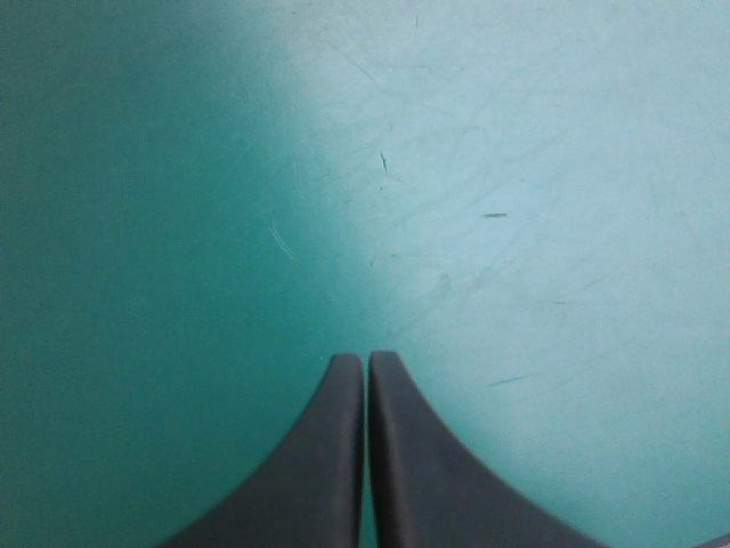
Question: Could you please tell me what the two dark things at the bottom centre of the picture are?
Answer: The gripper's fingers

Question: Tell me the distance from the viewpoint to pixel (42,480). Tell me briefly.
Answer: Seen from the camera, pixel (42,480) lies at a depth of 0.209 m.

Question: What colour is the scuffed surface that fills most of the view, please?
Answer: It is teal-green.

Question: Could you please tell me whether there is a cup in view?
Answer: No, there isn't.

